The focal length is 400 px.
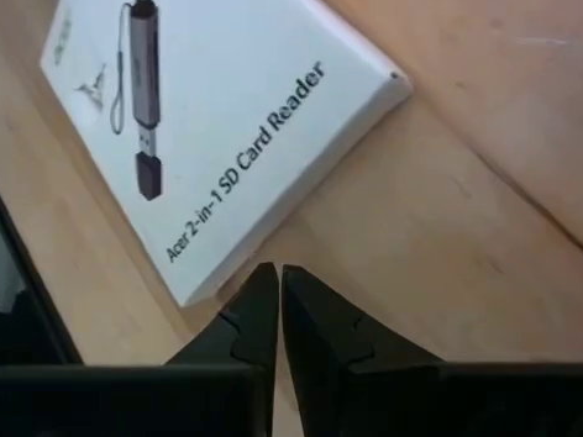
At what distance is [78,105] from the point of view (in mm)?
138

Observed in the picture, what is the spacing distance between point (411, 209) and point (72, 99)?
12.4cm

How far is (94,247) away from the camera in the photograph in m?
0.167

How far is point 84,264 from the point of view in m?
0.173

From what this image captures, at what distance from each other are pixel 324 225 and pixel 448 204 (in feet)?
0.096

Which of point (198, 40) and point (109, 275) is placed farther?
point (109, 275)

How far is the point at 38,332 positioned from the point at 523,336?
0.218 m

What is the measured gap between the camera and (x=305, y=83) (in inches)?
3.50

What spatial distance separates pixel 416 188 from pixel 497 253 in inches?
0.81

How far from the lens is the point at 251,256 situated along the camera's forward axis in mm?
115

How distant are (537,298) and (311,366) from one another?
0.046 m

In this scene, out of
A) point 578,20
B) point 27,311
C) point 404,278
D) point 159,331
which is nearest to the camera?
point 578,20

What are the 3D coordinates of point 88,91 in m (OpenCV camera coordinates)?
(-0.071, -0.044, 0.133)

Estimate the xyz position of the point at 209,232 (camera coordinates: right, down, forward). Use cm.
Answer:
(-2.3, 0.4, 11.0)

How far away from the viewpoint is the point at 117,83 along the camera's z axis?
123mm

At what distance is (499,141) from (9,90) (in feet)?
0.748

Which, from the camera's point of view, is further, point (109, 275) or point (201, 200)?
point (109, 275)

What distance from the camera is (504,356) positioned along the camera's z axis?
0.087 metres

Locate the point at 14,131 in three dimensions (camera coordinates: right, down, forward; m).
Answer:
(-0.149, -0.047, 0.199)

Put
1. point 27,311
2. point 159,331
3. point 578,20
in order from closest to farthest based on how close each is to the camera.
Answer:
1. point 578,20
2. point 159,331
3. point 27,311

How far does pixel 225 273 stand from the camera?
4.57 inches

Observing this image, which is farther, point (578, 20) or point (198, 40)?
point (198, 40)

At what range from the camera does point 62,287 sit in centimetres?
18.7
